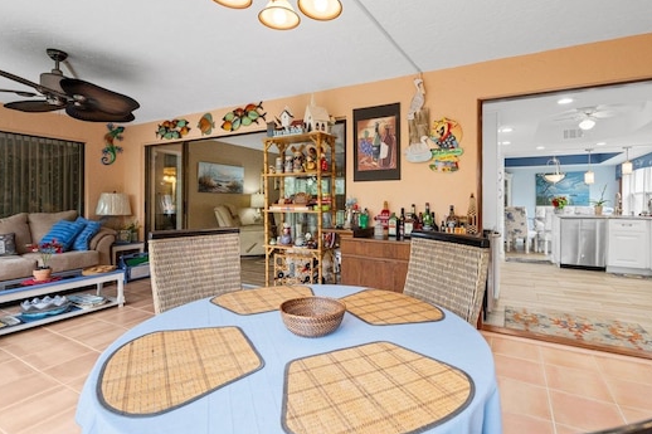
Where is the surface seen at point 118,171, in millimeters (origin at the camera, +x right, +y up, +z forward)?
(-3291, 745, 5451)

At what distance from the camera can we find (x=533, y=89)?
2.58m

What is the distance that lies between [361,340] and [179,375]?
512 mm

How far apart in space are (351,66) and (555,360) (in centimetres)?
287

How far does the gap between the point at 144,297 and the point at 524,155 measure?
849 centimetres

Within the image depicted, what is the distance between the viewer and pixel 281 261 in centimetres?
398

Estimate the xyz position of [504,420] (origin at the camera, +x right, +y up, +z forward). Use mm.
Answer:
(941, -1066, 1745)

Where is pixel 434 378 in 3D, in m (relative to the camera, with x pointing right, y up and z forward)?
(0.27, -0.39, 0.82)

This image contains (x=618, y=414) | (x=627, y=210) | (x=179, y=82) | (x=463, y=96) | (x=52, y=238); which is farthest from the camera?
(x=627, y=210)

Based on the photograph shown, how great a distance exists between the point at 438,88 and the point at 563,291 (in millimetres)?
3124

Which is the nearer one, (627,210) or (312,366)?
(312,366)

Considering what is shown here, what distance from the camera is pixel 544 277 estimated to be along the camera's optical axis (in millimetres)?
4817

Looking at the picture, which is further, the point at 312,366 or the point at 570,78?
the point at 570,78

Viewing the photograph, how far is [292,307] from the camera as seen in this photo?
4.09 ft

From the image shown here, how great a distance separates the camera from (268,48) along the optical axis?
262 cm

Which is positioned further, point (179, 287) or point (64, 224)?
point (64, 224)

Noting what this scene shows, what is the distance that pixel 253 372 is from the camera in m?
0.86

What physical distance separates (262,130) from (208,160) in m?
2.51

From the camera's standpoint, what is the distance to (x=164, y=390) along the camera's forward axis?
2.63 feet

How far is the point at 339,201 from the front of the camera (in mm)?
3682

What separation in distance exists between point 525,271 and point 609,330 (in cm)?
250

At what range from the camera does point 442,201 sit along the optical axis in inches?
119

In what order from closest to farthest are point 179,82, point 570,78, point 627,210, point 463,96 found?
point 570,78 → point 463,96 → point 179,82 → point 627,210
